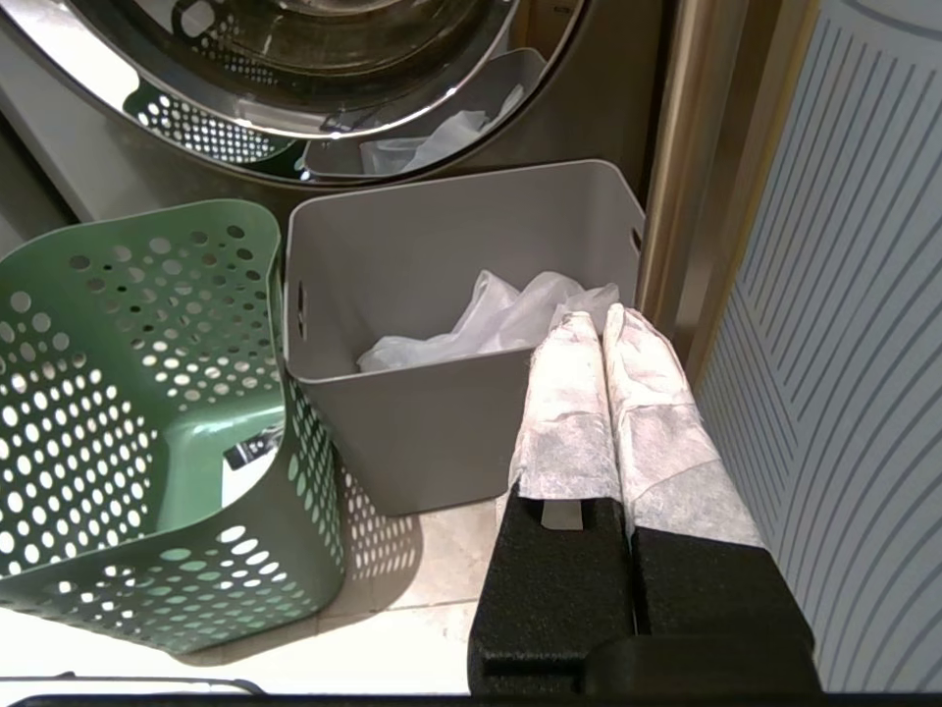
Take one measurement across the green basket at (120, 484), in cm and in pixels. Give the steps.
Physical span ≈ 42.5 cm
Opposite edges: (71, 227), (152, 646)
Span in the image = sqrt((152 - 71)^2 + (646 - 227)^2) = 427 px
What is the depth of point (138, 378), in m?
0.762
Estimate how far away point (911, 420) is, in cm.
24.0
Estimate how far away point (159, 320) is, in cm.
73.7
